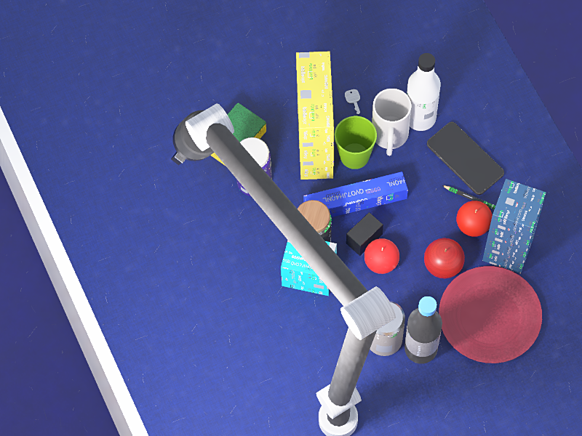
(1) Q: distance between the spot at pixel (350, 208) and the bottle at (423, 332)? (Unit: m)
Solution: Around 0.34 meters, point to point.
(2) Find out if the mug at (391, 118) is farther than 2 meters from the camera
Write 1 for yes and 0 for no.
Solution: 1
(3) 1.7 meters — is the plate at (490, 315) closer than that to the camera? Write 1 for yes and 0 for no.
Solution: 0
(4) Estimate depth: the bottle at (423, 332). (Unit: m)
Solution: Its depth is about 3.09 meters.
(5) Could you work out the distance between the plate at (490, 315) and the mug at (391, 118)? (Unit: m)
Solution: They're about 0.44 meters apart.
